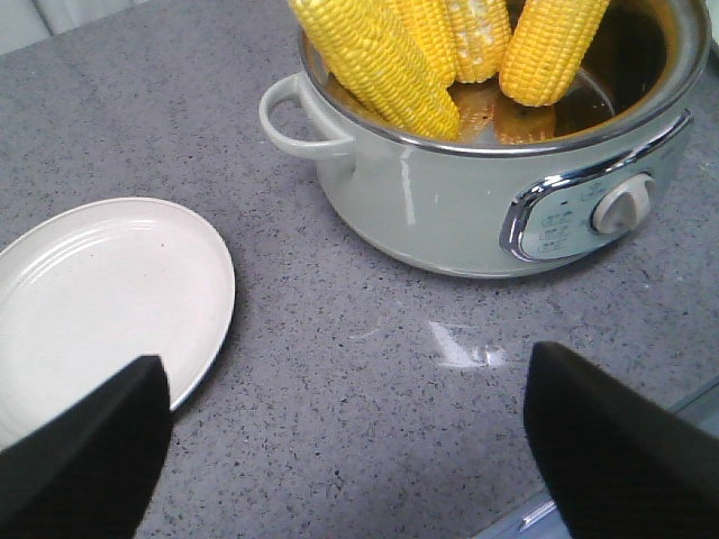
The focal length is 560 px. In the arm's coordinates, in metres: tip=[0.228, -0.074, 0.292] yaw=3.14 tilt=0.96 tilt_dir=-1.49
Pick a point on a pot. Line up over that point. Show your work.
Pot: pixel (480, 207)
Going straight down, the gripper lands at: (384, 522)
Gap right in the image ~ 0.061 m
Gap up in the image ~ 0.140 m
Image right, in the arm's axes = (cos(yaw), sin(yaw)) = (cos(3.14), sin(3.14)) = (-1.000, 0.002)
Image up, in the arm's axes = (-sin(yaw), cos(yaw)) = (-0.002, -1.000)
Move = gap right * image right + gap up * image up = 0.061 * (-1.000, 0.002) + 0.140 * (-0.002, -1.000) = (-0.061, -0.140) m
New position = tip + move = (0.228, -0.074) + (-0.061, -0.140) = (0.167, -0.214) m
Length of the move = sqrt((-0.061)**2 + (-0.140)**2) = 0.153 m
Lined up already (within 0.02 m)? 0.153 >= 0.02, so no
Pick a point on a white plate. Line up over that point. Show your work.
White plate: pixel (118, 280)
Going straight down, the gripper lands at: (384, 522)
Gap right in the image ~ -0.188 m
Gap up in the image ~ 0.164 m
Image right, in the arm's axes = (cos(yaw), sin(yaw)) = (cos(3.14), sin(3.14)) = (-1.000, 0.002)
Image up, in the arm's axes = (-sin(yaw), cos(yaw)) = (-0.002, -1.000)
Move = gap right * image right + gap up * image up = -0.188 * (-1.000, 0.002) + 0.164 * (-0.002, -1.000) = (0.188, -0.164) m
New position = tip + move = (0.228, -0.074) + (0.188, -0.164) = (0.416, -0.238) m
Length of the move = sqrt(0.188**2 + (-0.164)**2) = 0.249 m
Lined up already (within 0.02 m)? 0.249 >= 0.02, so no
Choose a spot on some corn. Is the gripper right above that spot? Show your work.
Corn: pixel (555, 30)
Going straight down, the gripper lands at: (384, 522)
Gap right in the image ~ 0.122 m
Gap up in the image ~ 0.265 m
Image right, in the arm's axes = (cos(yaw), sin(yaw)) = (cos(3.14), sin(3.14)) = (-1.000, 0.002)
Image up, in the arm's axes = (-sin(yaw), cos(yaw)) = (-0.002, -1.000)
Move = gap right * image right + gap up * image up = 0.122 * (-1.000, 0.002) + 0.265 * (-0.002, -1.000) = (-0.123, -0.265) m
New position = tip + move = (0.228, -0.074) + (-0.123, -0.265) = (0.105, -0.339) m
Length of the move = sqrt((-0.123)**2 + (-0.265)**2) = 0.292 m
Lined up (within 0.02 m)? 0.292 >= 0.02, so no
